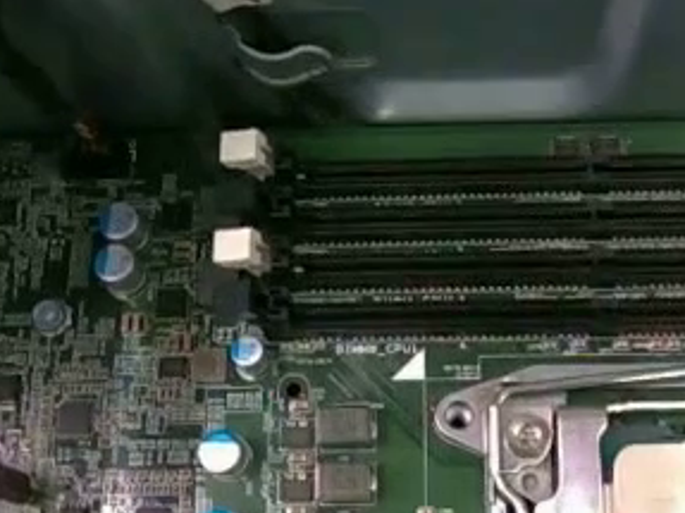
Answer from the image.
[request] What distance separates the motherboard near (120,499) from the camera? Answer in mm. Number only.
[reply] 182
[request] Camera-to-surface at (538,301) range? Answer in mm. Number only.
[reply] 186
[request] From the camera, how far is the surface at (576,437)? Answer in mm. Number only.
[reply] 172
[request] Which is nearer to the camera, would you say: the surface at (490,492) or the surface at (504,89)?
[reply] surface at (490,492)
